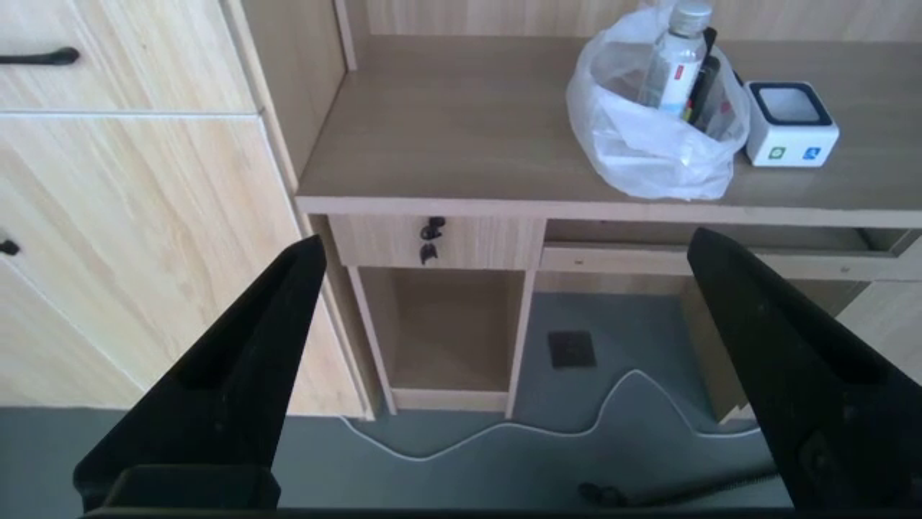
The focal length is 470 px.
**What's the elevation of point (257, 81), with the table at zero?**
141 millimetres

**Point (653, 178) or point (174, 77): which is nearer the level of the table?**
Point (653, 178)

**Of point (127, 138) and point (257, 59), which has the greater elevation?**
Point (257, 59)

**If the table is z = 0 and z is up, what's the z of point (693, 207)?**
0 millimetres

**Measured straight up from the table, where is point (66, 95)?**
131 millimetres

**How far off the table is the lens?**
409 millimetres

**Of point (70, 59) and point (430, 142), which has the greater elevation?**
Point (70, 59)

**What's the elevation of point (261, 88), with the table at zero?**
133 millimetres

